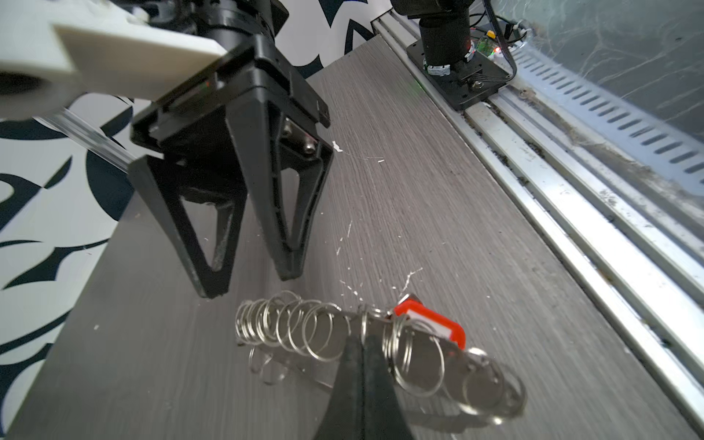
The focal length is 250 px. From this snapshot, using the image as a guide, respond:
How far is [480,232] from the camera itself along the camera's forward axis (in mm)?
223

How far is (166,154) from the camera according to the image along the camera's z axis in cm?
13.7

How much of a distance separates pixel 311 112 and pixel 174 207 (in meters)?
0.09

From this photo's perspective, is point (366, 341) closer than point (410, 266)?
Yes

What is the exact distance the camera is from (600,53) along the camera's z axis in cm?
26.6

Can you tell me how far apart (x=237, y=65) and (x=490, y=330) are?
0.22 meters

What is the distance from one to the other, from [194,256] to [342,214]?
0.602 ft

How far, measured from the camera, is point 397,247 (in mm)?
247

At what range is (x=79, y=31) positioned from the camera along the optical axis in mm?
74

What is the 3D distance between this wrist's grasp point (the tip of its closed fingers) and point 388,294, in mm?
136

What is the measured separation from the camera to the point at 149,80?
113 millimetres

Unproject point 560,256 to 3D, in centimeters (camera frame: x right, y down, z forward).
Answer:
(15.5, 3.4, 19.1)

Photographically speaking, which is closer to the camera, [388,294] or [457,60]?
[388,294]

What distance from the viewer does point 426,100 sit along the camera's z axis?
1.153 ft

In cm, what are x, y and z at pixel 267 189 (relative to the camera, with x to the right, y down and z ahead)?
(-4.2, -0.9, 11.1)

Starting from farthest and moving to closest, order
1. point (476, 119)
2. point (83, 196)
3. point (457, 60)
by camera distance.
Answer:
point (83, 196), point (457, 60), point (476, 119)

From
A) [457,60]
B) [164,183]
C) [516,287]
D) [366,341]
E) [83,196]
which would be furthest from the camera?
[83,196]

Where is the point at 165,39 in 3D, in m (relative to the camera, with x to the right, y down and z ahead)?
(-0.077, -0.063, 0.096)

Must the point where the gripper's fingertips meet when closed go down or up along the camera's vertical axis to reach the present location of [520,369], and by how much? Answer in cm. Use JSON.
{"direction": "down", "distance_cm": 4.8}

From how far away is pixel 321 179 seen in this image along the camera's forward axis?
0.495 feet

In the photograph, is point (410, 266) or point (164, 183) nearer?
point (164, 183)

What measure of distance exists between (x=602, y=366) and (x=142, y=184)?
11.19 inches

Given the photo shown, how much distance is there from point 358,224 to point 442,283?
0.11m

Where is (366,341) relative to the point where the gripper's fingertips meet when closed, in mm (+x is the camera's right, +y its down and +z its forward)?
(3, -8, -7)

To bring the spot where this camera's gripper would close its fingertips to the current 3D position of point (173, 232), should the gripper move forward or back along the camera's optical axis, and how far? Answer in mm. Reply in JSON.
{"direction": "forward", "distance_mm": 35}

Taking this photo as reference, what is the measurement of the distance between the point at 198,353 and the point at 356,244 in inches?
8.35

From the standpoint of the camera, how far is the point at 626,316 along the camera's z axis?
0.514ft
